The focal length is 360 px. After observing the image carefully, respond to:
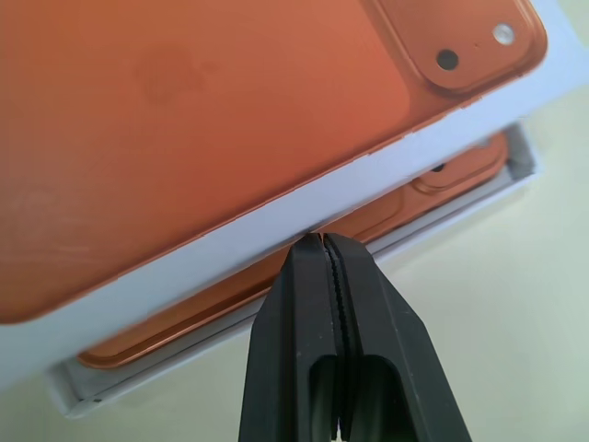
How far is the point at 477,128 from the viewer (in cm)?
8.9

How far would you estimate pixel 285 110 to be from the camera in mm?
90

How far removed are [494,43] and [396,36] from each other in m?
0.025

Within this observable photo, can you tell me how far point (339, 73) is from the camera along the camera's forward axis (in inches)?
3.63

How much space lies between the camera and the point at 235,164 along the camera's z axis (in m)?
0.089

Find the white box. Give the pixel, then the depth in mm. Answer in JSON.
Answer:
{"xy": [183, 353], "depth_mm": 117}

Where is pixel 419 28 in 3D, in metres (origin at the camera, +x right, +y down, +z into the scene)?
(0.034, -0.051, 0.095)

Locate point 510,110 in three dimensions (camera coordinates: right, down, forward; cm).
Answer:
(5.5, -2.8, 9.0)

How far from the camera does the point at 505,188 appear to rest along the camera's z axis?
141mm

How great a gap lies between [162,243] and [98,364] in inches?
2.00

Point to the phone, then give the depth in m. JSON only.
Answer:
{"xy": [466, 171], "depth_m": 0.123}

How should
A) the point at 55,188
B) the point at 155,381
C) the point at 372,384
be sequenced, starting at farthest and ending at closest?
the point at 155,381 > the point at 55,188 > the point at 372,384

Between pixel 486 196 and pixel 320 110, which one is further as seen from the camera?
pixel 486 196

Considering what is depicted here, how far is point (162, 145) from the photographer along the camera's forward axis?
0.285 ft

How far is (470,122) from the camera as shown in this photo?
0.088m

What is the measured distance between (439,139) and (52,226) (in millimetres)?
94

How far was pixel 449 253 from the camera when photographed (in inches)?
5.47

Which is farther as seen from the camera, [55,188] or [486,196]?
[486,196]

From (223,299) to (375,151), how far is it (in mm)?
63
